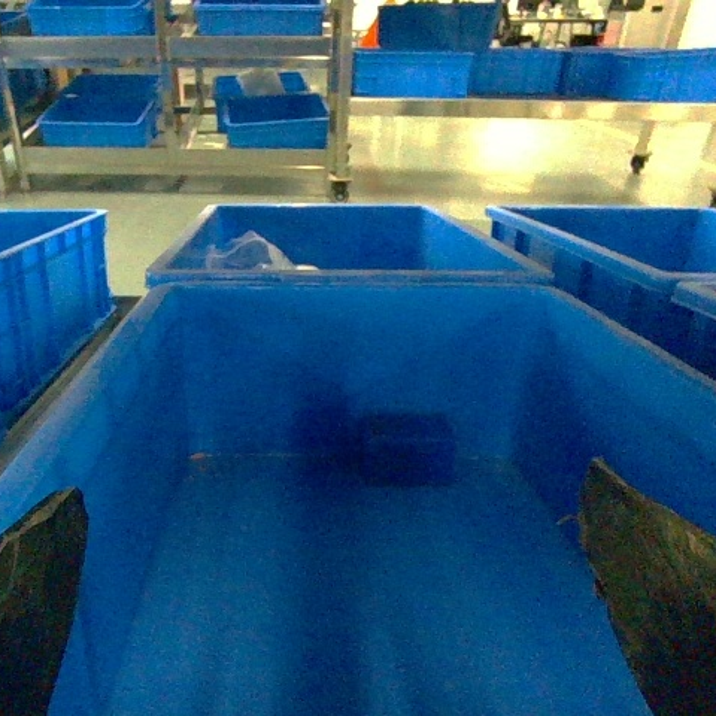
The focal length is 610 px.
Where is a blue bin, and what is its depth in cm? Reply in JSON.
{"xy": [407, 245], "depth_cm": 93.1}
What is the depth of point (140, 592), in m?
0.378
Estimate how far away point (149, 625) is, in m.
0.362
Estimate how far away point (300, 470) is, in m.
0.508
